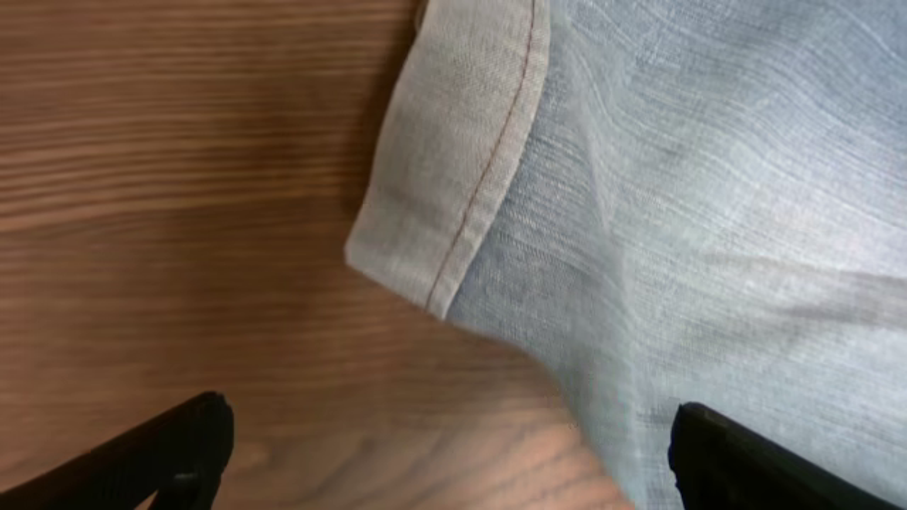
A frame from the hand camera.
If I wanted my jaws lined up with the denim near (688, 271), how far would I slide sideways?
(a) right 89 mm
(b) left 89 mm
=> (a)
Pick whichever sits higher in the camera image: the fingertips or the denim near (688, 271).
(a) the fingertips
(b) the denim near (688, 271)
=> (b)
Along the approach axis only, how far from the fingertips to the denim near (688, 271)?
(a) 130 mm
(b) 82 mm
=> (b)
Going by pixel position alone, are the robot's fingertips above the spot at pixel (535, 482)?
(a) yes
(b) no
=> (a)
